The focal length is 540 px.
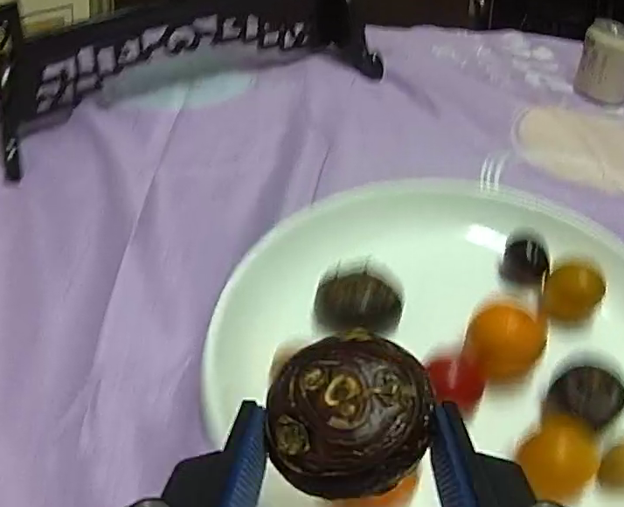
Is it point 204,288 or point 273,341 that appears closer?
point 273,341

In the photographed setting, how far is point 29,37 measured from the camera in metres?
0.409

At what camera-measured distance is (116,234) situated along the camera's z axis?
1.121 feet

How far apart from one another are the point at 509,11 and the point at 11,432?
1248 millimetres

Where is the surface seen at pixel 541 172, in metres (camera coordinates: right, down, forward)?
(0.188, -0.068, 0.412)

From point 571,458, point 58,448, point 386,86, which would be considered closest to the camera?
point 571,458

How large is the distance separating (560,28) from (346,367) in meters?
1.295

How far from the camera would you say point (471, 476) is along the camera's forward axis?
3.41 inches

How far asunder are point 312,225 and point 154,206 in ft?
0.421

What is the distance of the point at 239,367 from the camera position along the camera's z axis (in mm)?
237

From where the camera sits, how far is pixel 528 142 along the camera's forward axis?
0.449 meters

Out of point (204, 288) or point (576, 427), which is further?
point (204, 288)

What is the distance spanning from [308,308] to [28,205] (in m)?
0.248

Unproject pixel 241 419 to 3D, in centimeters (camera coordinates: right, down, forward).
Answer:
(-1.5, 3.5, 11.1)

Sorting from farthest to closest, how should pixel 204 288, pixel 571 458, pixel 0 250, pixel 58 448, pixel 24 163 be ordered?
pixel 24 163
pixel 0 250
pixel 204 288
pixel 58 448
pixel 571 458

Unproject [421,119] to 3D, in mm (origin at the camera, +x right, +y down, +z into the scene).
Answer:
(99, -124, 475)

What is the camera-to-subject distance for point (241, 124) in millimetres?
464

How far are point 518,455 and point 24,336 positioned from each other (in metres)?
0.265

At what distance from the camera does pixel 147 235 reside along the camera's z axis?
339mm

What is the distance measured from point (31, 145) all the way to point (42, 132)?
0.074 ft

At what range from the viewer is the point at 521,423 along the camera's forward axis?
0.233 metres

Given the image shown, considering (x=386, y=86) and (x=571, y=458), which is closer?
(x=571, y=458)

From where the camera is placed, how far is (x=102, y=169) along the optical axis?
403mm
